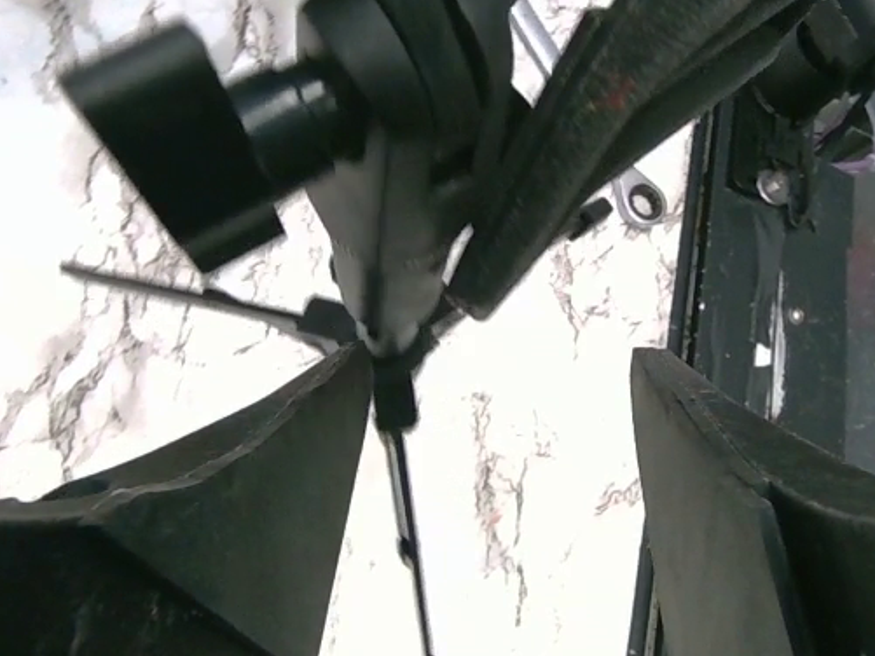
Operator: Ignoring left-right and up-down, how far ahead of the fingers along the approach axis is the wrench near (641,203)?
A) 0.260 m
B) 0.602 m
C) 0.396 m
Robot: A
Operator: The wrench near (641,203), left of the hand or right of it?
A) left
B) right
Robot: B
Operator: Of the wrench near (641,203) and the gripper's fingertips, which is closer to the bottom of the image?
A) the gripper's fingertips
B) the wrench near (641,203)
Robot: A
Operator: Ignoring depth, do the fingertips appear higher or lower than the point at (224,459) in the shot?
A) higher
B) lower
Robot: A
